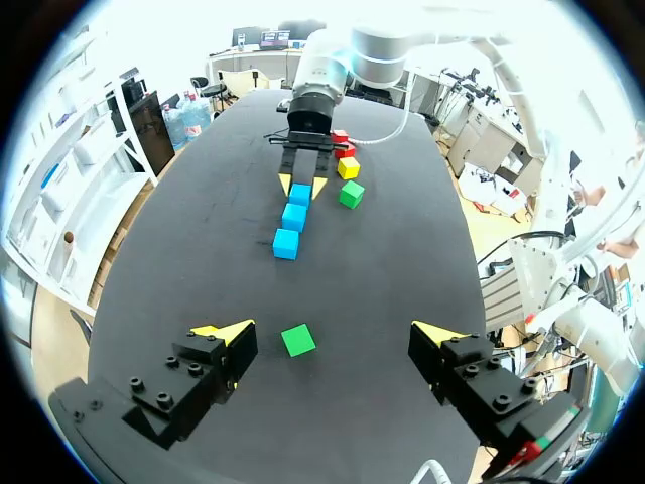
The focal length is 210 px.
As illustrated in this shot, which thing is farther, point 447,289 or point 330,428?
point 447,289

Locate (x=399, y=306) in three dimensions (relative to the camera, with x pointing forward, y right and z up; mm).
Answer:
(285, 96, -84)

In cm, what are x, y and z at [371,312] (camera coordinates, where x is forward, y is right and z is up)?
(27.6, 5.3, -8.8)

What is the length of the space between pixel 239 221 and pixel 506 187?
2.32m

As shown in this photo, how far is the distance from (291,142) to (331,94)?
0.372ft

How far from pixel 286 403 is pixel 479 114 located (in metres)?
2.24

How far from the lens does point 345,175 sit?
391 millimetres

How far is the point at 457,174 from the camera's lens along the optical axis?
1.74 m

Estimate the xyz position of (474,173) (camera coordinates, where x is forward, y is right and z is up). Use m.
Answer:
(1.530, 1.289, 0.663)

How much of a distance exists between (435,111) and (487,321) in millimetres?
2569

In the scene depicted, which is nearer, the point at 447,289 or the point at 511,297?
the point at 447,289

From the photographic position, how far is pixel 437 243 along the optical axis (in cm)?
35.3

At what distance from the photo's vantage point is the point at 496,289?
1.731 feet

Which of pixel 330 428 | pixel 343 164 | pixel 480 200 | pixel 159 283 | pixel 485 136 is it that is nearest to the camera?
pixel 330 428

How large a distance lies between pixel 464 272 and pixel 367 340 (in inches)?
8.63

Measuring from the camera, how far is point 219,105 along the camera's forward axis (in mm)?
1827

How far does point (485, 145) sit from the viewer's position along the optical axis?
1.38 meters

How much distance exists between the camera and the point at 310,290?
0.918ft

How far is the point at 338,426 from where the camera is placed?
0.19 meters

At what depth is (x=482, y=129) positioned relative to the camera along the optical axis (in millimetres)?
1290

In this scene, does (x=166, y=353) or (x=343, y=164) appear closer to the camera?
(x=166, y=353)

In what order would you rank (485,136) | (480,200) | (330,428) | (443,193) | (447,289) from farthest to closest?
(480,200)
(485,136)
(443,193)
(447,289)
(330,428)

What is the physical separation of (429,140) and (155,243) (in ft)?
2.48
